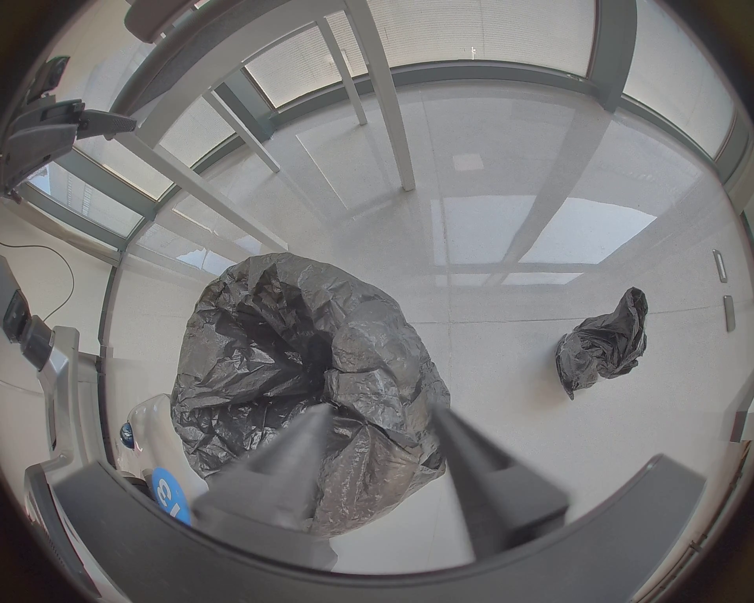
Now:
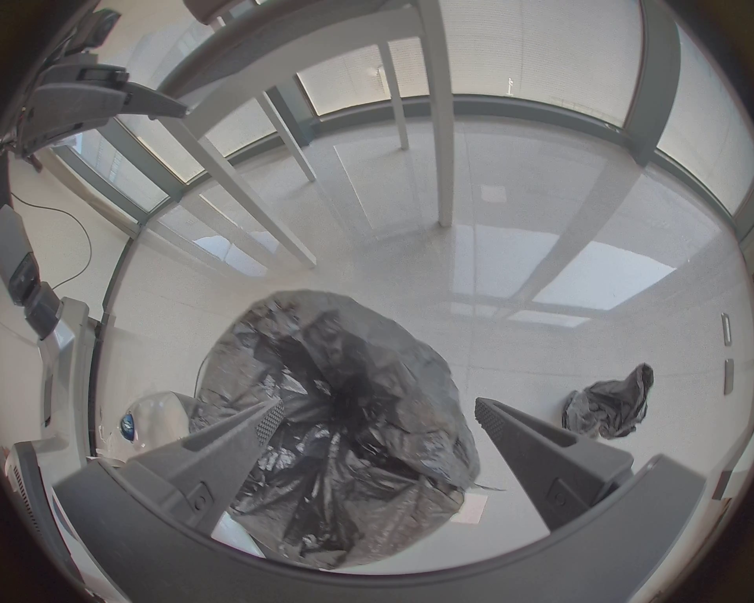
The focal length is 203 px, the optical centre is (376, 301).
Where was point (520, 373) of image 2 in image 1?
[505, 324]
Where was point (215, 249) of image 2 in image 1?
[194, 259]
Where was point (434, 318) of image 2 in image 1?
[408, 281]
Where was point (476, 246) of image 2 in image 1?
[443, 204]
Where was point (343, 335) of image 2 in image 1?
[284, 288]
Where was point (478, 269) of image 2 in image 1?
[447, 226]
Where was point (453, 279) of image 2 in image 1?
[423, 240]
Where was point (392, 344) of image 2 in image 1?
[324, 284]
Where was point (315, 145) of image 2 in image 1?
[276, 137]
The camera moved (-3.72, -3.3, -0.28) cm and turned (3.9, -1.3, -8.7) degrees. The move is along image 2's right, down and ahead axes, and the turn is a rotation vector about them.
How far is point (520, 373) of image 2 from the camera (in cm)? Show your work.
Same point in image 1: (505, 324)
Lens distortion: too large to triangulate
Estimated depth ≈ 29.0 cm
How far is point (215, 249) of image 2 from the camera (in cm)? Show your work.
Same point in image 1: (194, 259)
Lens distortion: too large to triangulate
Estimated depth ≈ 67.0 cm
